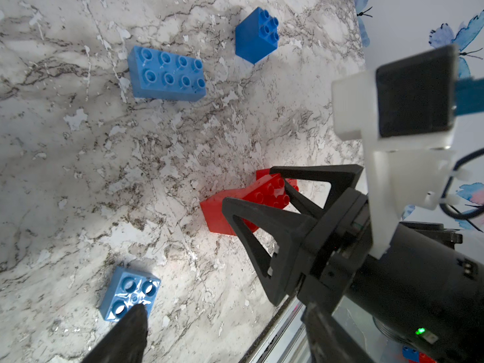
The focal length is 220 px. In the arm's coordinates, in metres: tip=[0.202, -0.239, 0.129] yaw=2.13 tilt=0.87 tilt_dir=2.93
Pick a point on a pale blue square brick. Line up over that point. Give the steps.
Pale blue square brick: at (126, 289)
Spot straight below the gripper: (133, 263)
Gap right in the picture ≈ -0.010 m
Gap up in the picture ≈ -0.014 m
Picture right, in the arm's axes = (cos(yaw), sin(yaw)) = (cos(2.13), sin(2.13)) = (-0.531, 0.848)
Picture up, in the arm's axes = (-sin(yaw), cos(yaw)) = (-0.848, -0.531)
Move = gap right × picture right + gap up × picture up = -0.010 × (-0.531, 0.848) + (-0.014) × (-0.848, -0.531) = (0.017, -0.001) m
New position = tip + move = (0.202, -0.239) + (0.017, -0.001) = (0.219, -0.240) m
Length of the move = √(0.017² + (-0.001)²) = 0.017 m
Lined up before moving (within 0.02 m)? 0.017 < 0.02, so yes
